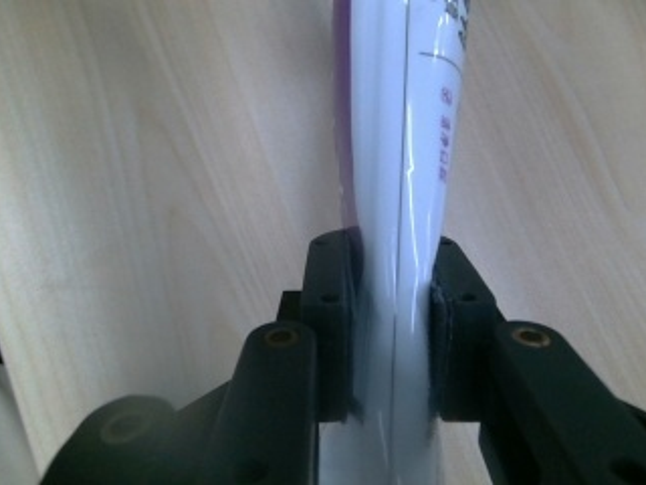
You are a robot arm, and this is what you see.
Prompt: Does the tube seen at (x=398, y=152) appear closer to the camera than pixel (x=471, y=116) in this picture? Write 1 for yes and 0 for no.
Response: 1

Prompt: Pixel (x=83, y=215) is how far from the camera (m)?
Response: Pixel (x=83, y=215) sits about 0.159 m away.

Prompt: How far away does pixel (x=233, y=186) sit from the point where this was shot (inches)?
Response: Maybe 6.3 in.

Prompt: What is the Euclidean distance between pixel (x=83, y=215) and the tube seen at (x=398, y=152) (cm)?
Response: ~13.0 cm

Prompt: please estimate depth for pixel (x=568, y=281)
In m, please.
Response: It's 0.159 m away.

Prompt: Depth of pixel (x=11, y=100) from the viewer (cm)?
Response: Looks like 16.4 cm.

